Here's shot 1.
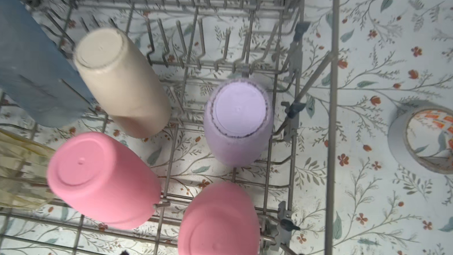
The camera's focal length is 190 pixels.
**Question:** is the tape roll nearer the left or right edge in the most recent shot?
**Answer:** right

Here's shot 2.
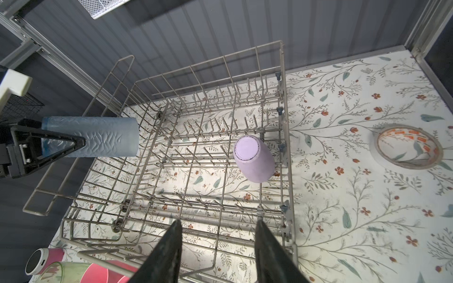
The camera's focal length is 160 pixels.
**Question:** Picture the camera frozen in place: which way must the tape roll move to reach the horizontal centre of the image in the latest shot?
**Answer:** left

